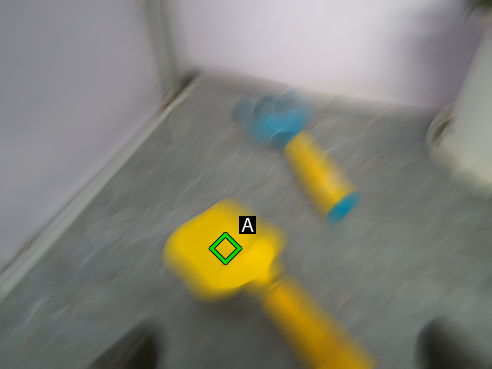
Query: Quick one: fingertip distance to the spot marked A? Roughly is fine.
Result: About 113 mm
